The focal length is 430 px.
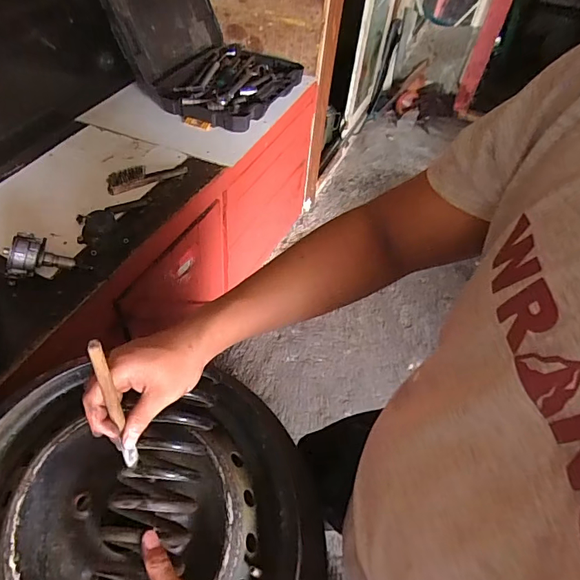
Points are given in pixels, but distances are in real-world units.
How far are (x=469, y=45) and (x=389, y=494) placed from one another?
255.9cm

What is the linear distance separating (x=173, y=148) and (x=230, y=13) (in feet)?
2.012

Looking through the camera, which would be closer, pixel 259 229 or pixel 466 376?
pixel 466 376

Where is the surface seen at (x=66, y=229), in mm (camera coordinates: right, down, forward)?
(-547, -148, 952)

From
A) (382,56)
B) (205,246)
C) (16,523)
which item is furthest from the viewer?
(382,56)

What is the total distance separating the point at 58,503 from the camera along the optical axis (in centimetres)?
46.6

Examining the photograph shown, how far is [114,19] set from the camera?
3.730 feet

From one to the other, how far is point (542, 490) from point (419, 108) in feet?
8.535

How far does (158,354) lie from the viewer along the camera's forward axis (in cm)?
37.9

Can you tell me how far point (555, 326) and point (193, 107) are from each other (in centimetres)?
117.5

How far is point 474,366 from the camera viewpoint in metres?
0.286

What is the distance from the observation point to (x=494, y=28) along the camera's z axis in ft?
7.389

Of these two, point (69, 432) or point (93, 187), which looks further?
point (93, 187)

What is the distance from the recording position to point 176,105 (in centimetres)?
123.8

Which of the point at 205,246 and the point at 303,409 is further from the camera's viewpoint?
the point at 303,409

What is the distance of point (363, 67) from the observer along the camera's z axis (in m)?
2.145

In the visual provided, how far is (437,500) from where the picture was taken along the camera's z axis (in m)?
0.304

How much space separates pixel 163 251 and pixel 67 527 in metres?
0.639

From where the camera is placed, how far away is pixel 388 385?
1521 mm

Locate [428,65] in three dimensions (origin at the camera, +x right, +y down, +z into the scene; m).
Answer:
(0.735, -1.240, 2.409)

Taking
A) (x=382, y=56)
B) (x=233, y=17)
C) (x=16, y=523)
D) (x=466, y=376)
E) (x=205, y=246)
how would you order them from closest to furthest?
(x=466, y=376) < (x=16, y=523) < (x=205, y=246) < (x=233, y=17) < (x=382, y=56)

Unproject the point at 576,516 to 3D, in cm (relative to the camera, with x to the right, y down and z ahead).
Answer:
(12.2, 9.8, 21.8)

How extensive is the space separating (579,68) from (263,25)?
1410mm
